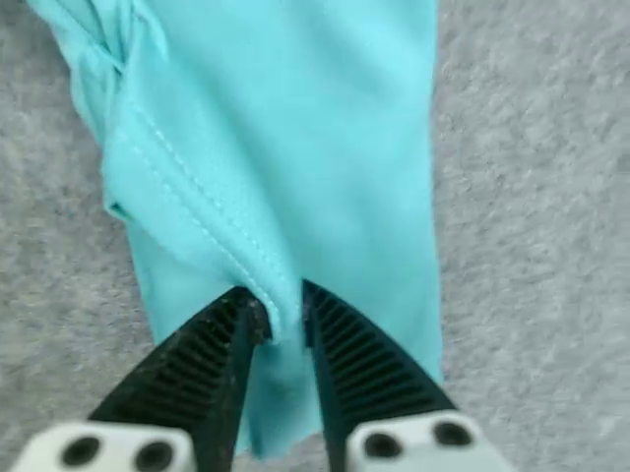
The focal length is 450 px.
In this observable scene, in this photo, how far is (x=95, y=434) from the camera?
7.4 centimetres

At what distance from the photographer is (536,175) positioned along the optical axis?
0.569 ft

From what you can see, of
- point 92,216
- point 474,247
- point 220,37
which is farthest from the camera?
point 474,247

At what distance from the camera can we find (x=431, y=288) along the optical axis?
181mm

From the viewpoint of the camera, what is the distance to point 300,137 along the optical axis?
0.147 m

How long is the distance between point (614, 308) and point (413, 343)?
101 mm

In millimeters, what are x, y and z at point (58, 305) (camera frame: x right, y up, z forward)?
(-95, -28, 169)

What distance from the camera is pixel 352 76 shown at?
0.141 m

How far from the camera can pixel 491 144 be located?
166mm

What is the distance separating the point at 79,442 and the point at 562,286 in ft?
0.641

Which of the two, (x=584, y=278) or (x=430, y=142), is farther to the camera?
(x=584, y=278)

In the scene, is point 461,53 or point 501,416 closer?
point 461,53

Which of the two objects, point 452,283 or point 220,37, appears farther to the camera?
point 452,283

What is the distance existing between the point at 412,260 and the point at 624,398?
164 millimetres

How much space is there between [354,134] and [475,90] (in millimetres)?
47

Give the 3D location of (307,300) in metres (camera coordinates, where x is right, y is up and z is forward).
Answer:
(-0.001, -0.019, 0.124)

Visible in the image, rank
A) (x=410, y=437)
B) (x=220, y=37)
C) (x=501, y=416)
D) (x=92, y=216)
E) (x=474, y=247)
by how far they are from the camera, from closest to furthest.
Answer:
(x=410, y=437) < (x=220, y=37) < (x=92, y=216) < (x=474, y=247) < (x=501, y=416)

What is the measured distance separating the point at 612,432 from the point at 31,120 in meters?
0.316

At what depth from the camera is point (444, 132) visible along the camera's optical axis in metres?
0.162

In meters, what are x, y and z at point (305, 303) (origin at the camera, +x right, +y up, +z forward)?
(-0.001, -0.020, 0.124)

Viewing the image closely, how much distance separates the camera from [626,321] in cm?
21.3

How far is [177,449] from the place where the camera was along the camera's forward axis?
73mm

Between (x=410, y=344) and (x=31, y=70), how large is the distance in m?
0.168
